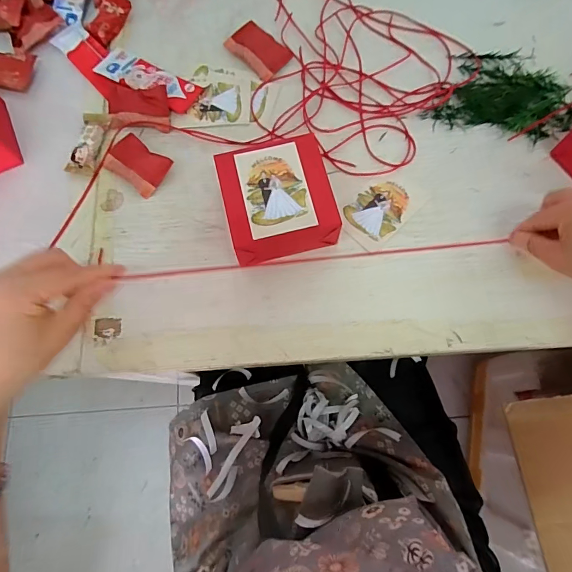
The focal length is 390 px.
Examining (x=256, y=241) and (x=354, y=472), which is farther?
(x=354, y=472)

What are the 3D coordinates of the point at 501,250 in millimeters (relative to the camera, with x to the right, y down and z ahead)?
(212, -35, 386)

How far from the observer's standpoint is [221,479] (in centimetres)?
51.1

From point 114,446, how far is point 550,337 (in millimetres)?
1059

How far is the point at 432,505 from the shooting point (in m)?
0.451

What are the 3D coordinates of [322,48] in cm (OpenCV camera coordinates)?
(4.3, -28.5, 47.2)

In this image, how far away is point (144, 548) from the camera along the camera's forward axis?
1.015m

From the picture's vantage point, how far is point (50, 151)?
0.448 metres

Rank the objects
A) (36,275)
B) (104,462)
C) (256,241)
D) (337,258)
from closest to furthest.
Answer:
1. (36,275)
2. (256,241)
3. (337,258)
4. (104,462)

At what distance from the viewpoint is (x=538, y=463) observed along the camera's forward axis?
46.4cm

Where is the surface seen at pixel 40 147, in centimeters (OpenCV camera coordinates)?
(-28.2, -16.0, 45.3)

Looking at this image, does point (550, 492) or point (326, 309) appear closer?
point (326, 309)

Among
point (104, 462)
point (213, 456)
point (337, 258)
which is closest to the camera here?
point (337, 258)

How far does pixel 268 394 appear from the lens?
1.853 feet

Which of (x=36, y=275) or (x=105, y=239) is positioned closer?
(x=36, y=275)

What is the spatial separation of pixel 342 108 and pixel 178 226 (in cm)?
22.8

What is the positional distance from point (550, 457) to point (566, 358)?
0.407 metres

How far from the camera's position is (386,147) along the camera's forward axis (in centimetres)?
43.3

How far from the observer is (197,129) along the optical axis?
44.5 centimetres

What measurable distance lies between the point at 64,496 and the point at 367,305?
1.055 metres

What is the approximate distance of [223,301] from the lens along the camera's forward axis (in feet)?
1.279

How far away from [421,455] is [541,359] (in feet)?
1.555

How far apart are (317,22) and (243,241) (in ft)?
1.069
